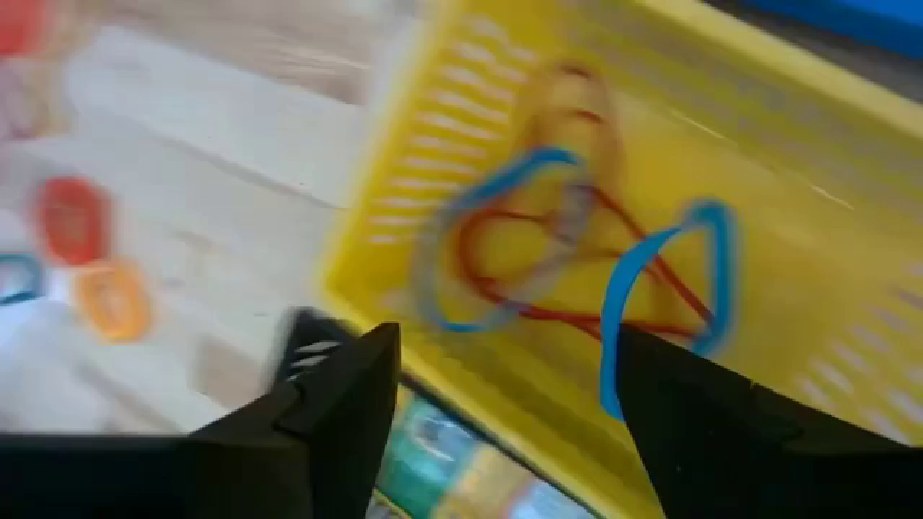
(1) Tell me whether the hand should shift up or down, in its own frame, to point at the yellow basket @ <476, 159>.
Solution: up
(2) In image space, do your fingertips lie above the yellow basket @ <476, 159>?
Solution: no
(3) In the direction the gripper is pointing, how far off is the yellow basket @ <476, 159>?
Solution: 2.8 inches
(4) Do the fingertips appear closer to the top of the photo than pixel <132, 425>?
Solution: yes
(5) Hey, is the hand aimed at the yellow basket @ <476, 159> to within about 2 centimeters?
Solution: no
